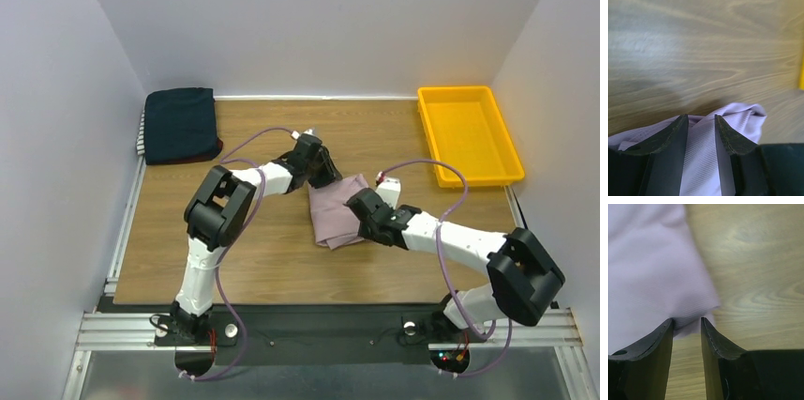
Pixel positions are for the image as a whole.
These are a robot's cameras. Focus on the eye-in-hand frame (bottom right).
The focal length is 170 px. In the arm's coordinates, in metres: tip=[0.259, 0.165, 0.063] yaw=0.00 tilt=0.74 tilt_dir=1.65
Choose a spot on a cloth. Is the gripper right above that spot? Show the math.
Cloth: at (621, 262)
Going straight down, the gripper lands at: (688, 318)
Offset right in the image ≈ -0.068 m
Offset up in the image ≈ 0.057 m
Image right, in the arm's axes = (cos(yaw), sin(yaw)) = (cos(0.00), sin(0.00)) = (1.000, 0.000)
Image up, in the arm's axes = (-sin(yaw), cos(yaw)) = (0.000, 1.000)
Move = offset right × image right + offset up × image up = -0.068 × (1.000, 0.000) + 0.057 × (0.000, 1.000) = (-0.068, 0.057) m
Goal = tip + move = (0.259, 0.165) + (-0.068, 0.057) = (0.191, 0.222) m
Length of the move = √((-0.068)² + 0.057²) = 0.089 m
Lined up (within 0.02 m)? 0.089 ≥ 0.02, so no
